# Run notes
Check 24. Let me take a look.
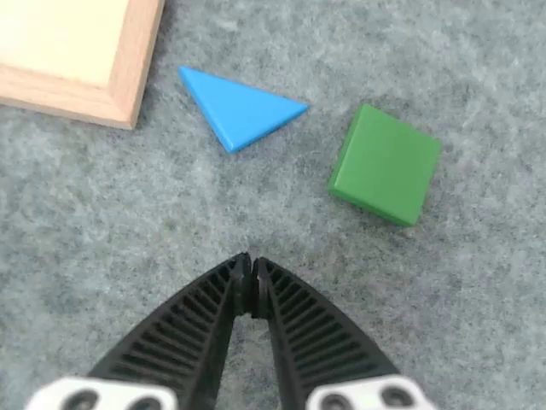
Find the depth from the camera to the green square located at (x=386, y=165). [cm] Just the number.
14.3

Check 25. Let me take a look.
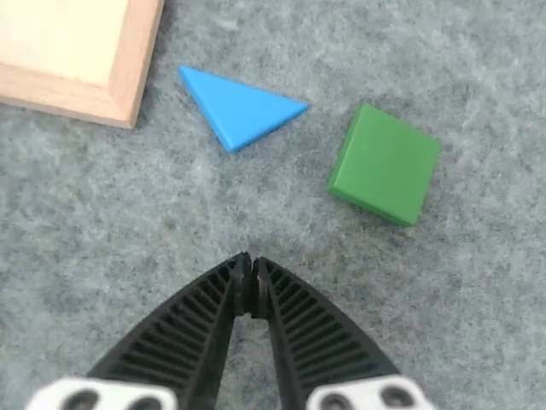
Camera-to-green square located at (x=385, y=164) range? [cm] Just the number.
14.3

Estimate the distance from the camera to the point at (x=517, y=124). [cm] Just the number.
16.8

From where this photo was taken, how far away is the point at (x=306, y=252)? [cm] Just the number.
14.3

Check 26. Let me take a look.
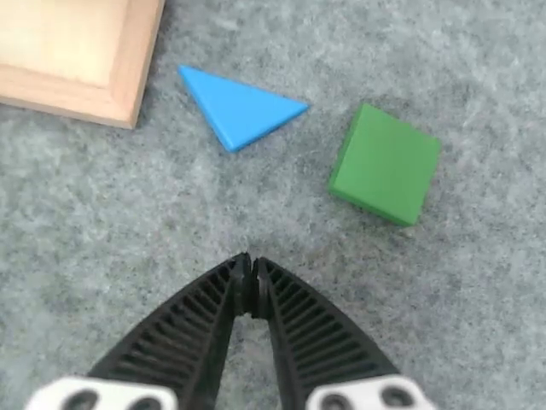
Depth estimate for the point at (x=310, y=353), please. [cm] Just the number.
8.7

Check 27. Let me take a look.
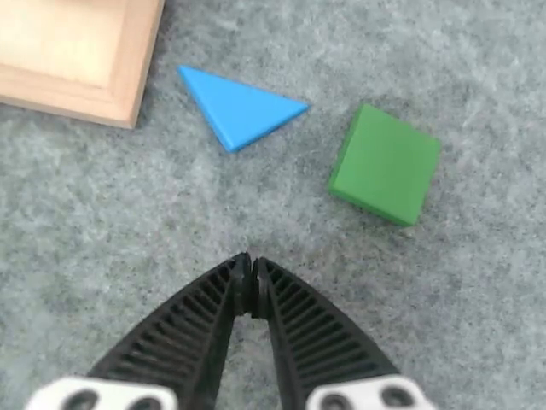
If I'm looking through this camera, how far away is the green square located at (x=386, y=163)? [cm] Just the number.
14.3

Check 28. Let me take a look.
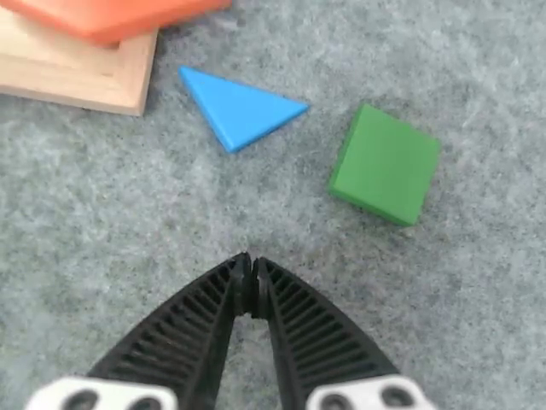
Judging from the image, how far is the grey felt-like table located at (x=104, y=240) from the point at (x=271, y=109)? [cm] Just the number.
7.3

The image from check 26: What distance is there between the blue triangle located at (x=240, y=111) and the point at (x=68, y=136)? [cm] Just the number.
5.9

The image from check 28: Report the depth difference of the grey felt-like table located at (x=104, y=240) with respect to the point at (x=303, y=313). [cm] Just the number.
2.6

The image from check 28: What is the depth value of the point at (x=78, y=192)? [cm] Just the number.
13.0

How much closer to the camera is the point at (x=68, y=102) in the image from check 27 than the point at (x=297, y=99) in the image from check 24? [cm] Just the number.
2.5

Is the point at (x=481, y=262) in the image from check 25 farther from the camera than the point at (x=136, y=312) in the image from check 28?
yes

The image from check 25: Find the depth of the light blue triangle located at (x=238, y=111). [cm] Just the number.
13.5

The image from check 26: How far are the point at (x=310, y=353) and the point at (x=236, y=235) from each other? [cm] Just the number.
6.1

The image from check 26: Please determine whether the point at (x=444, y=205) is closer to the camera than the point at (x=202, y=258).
no

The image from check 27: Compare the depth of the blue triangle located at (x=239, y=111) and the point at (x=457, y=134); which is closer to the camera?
blue triangle located at (x=239, y=111)

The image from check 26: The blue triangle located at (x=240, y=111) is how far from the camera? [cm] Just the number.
13.5

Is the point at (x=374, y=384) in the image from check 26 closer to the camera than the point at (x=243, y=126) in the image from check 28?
yes

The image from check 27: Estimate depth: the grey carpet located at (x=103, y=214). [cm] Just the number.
13.0

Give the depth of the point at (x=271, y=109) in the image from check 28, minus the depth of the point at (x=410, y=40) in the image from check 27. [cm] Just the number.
-2.4

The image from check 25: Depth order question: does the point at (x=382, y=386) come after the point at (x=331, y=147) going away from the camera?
no

